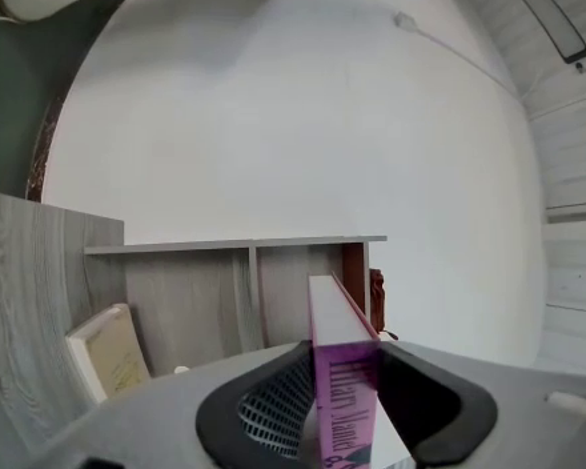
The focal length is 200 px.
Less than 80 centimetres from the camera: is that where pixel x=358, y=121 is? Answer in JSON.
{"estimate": true}
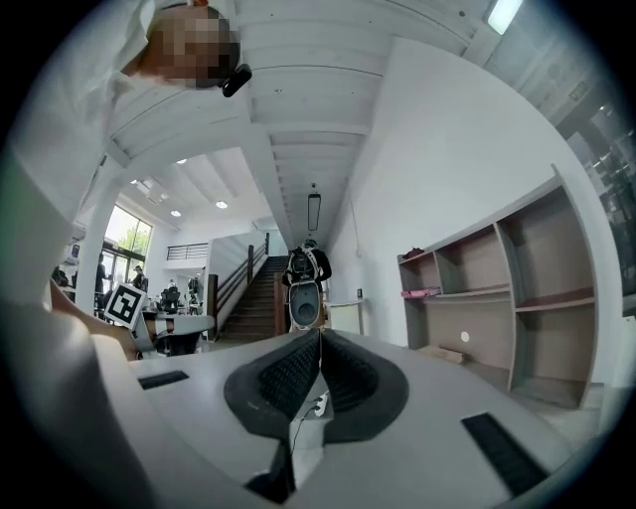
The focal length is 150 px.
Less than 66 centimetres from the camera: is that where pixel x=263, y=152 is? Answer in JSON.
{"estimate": false}
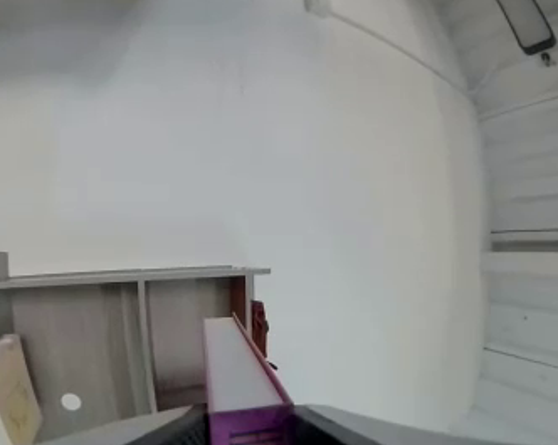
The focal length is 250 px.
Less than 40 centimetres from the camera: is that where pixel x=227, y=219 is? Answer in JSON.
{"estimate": false}
